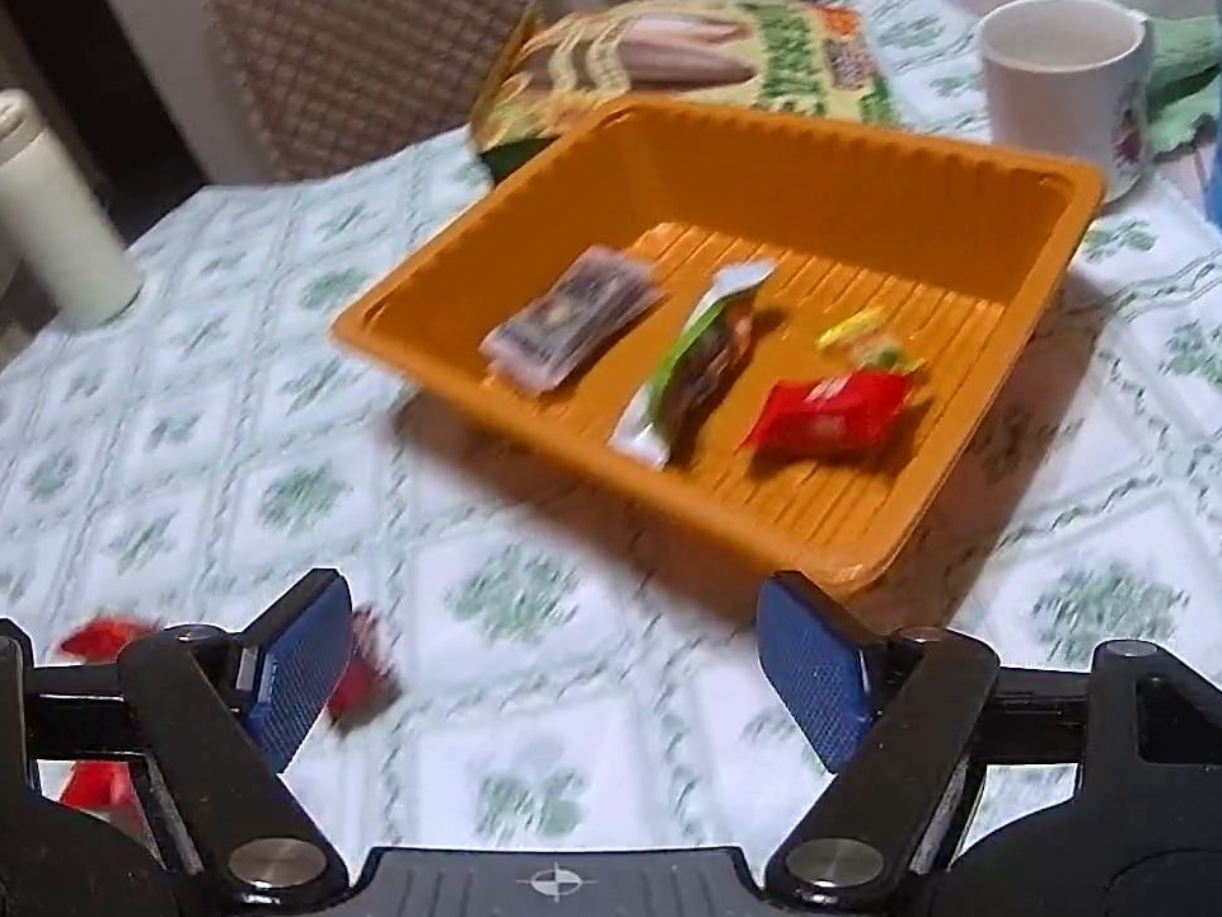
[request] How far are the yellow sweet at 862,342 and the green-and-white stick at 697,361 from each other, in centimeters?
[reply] Roughly 7.0 cm in a straight line.
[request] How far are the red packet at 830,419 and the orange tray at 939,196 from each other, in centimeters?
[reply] Roughly 12.0 cm in a straight line.
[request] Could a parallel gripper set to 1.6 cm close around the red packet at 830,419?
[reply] no
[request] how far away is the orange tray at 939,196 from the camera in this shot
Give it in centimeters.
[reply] 38.1 cm from the camera.
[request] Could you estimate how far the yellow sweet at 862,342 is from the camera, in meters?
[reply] 0.380 m from the camera.
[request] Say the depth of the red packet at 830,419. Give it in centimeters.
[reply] I'd say 33.7 cm.
